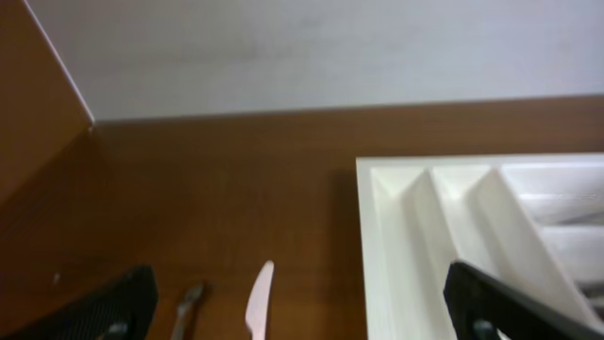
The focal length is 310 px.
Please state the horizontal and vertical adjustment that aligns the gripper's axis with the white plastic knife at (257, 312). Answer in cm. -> Left 4.7 cm / down 19.7 cm
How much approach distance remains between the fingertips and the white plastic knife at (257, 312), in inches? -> Around 5.8 in
